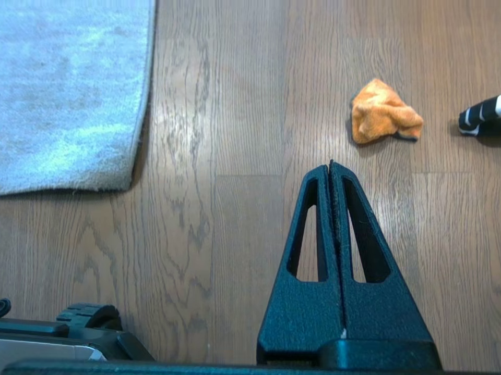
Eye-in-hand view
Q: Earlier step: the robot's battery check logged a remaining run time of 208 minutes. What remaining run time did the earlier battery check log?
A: The battery check logged 208 minutes of remaining run time.
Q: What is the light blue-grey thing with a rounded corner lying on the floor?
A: It looks like a rug or mat.
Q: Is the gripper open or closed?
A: The gripper is closed, with its two fingers together.
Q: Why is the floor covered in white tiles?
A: It isn't; the floor is brown wood-look planks.
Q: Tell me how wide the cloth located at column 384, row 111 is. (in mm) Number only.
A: 117
